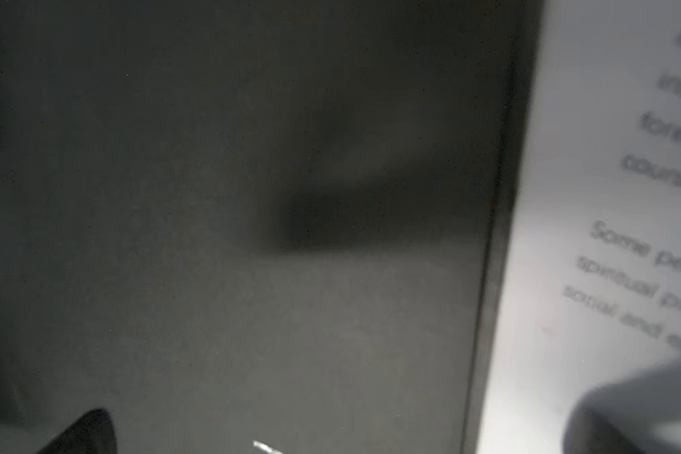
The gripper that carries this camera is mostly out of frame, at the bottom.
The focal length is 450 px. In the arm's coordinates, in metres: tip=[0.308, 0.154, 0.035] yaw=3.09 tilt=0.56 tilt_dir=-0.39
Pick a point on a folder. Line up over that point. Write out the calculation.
Folder: at (243, 102)
Spot straight below the gripper: (386, 370)
Gap right in the picture ≈ -0.035 m
Gap up in the picture ≈ 0.062 m
Picture right, in the arm's axes = (cos(yaw), sin(yaw)) = (cos(3.09), sin(3.09)) = (-0.999, 0.052)
Picture up, in the arm's axes = (-sin(yaw), cos(yaw)) = (-0.052, -0.999)
Move = gap right × picture right + gap up × picture up = -0.035 × (-0.999, 0.052) + 0.062 × (-0.052, -0.999) = (0.032, -0.064) m
Target = tip + move = (0.308, 0.154) + (0.032, -0.064) = (0.340, 0.090) m
Length of the move = √(0.032² + (-0.064)²) = 0.072 m
Lined up before the move (within 0.02 m)? 0.072 ≥ 0.02, so no
